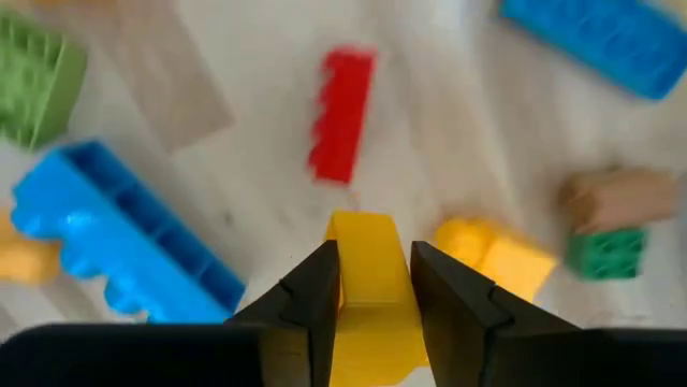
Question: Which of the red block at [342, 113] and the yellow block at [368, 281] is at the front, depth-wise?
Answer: yellow block

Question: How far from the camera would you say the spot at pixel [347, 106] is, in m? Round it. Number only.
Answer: 0.16

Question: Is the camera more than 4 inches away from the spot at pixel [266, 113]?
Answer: Yes.

